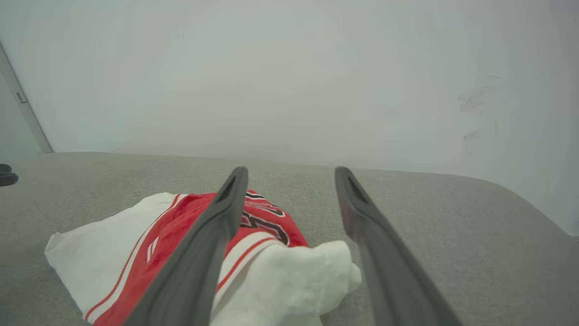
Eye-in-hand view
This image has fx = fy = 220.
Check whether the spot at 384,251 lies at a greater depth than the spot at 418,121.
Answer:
no
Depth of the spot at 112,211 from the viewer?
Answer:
Measured from the camera, the spot at 112,211 is 299 mm away.
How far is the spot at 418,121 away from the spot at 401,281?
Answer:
The spot at 401,281 lies at a distance from the spot at 418,121 of about 588 mm.
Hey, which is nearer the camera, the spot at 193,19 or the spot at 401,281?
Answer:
In the depth comparison of the spot at 193,19 and the spot at 401,281, the closer one is the spot at 401,281.
